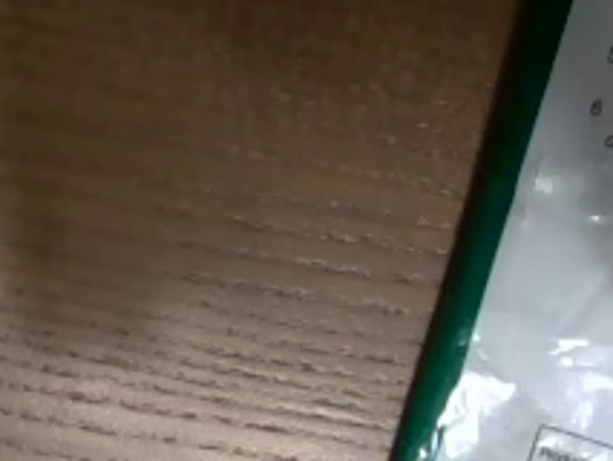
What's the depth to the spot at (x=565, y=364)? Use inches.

5.2 in

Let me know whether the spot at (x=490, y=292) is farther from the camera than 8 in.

no

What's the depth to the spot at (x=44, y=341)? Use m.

0.142 m

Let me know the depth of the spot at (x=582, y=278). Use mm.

131 mm

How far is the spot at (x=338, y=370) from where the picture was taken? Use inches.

5.7 in

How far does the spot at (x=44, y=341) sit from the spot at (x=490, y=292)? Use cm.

6.7 cm

